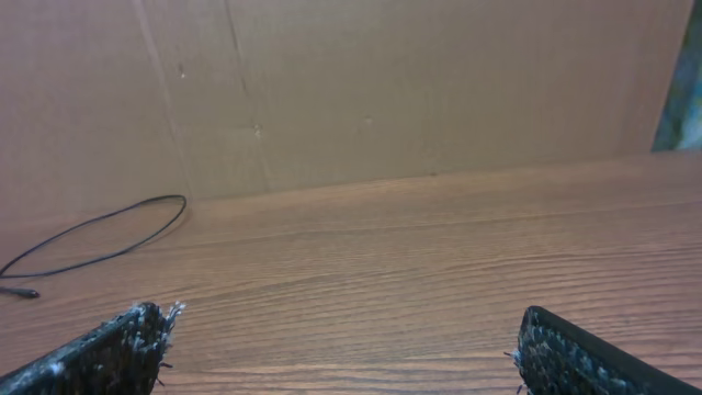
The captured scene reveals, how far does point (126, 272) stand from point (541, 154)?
66.7cm

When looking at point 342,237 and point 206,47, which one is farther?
point 206,47

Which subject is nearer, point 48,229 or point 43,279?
point 43,279

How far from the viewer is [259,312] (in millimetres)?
373

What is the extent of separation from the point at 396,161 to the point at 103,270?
472mm

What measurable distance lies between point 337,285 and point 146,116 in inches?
18.13

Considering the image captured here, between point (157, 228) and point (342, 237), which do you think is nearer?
point (342, 237)

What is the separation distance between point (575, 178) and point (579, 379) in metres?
0.572

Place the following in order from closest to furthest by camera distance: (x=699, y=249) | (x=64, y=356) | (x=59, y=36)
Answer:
(x=64, y=356)
(x=699, y=249)
(x=59, y=36)

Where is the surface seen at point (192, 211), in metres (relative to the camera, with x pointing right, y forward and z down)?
(-0.273, 0.624, 0.027)

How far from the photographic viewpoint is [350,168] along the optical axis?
2.073ft

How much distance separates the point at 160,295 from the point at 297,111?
34.2cm

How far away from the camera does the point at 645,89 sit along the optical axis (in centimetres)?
56.0

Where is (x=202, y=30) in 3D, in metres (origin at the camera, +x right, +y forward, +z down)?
(-0.226, 0.548, -0.257)

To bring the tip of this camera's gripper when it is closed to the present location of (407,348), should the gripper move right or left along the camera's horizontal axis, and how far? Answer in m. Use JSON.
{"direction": "right", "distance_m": 0.052}

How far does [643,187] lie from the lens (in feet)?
1.639

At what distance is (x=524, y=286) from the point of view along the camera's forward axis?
1.165 feet

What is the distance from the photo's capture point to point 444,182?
0.598 metres

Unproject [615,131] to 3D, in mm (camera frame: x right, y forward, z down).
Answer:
(447, 588, -108)

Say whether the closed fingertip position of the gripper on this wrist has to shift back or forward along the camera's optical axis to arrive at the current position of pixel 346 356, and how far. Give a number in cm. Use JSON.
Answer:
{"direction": "forward", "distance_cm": 21.4}

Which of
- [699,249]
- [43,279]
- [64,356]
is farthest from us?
[43,279]

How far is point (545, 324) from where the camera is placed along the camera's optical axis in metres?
0.084

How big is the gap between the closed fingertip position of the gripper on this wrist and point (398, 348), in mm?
240

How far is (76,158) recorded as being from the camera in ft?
2.113

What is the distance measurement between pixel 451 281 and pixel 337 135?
327mm

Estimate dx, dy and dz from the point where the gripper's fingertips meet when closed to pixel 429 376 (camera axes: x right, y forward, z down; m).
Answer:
(0.065, 0.186, 0.109)

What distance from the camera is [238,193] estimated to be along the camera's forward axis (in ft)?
2.169
